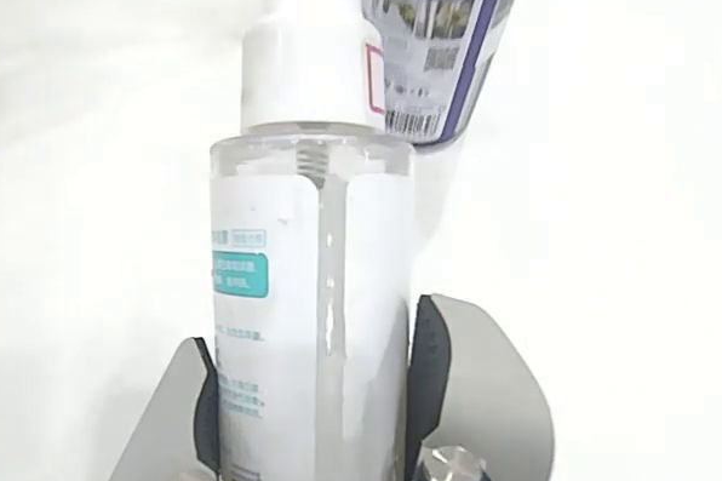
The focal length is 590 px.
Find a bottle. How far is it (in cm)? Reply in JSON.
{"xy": [309, 195], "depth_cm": 9.2}
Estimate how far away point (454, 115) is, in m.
0.176
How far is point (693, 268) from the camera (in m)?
0.185
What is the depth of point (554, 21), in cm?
21.8
